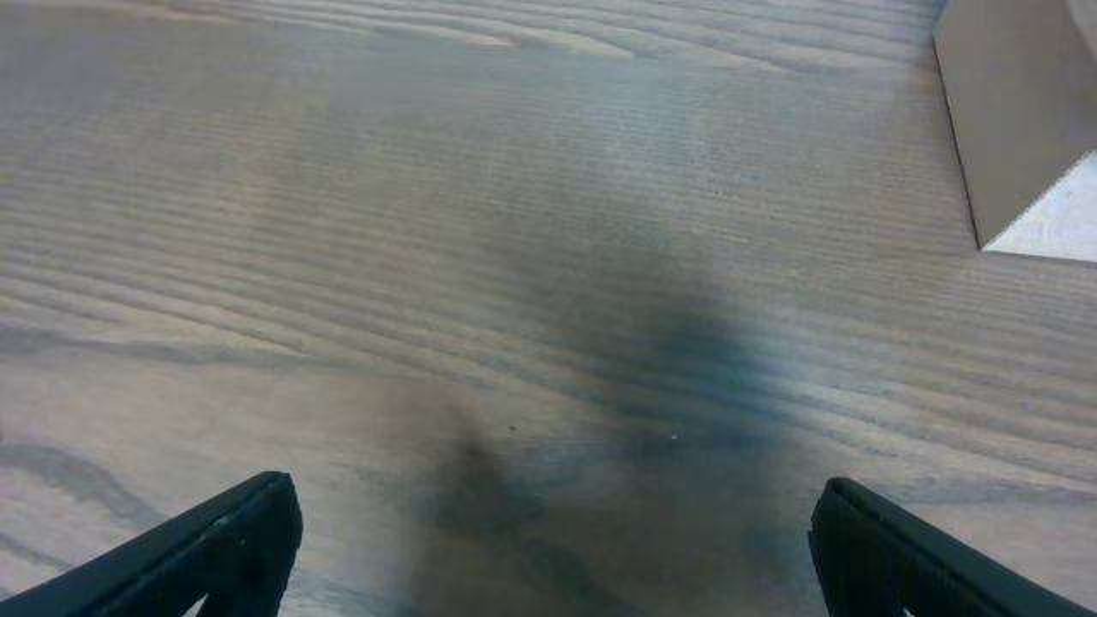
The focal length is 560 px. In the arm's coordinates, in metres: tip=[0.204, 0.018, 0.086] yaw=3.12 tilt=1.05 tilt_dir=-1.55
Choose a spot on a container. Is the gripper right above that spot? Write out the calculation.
Container: at (1020, 119)
Where the gripper would land: (568, 589)
Error right in the image: about 0.177 m
Error up in the image: about 0.157 m
Image right, in the arm's axes = (cos(yaw), sin(yaw)) = (cos(3.12), sin(3.12)) = (-1.000, 0.022)
Image up, in the arm's axes = (-sin(yaw), cos(yaw)) = (-0.022, -1.000)
Move = error right * image right + error up * image up = 0.177 * (-1.000, 0.022) + 0.157 * (-0.022, -1.000) = (-0.180, -0.153) m
New position = tip + move = (0.204, 0.018) + (-0.180, -0.153) = (0.024, -0.135) m
Distance to move = sqrt((-0.180)^2 + (-0.153)^2) = 0.236 m
Lined up (within 0.02 m)? 0.236 >= 0.02, so no
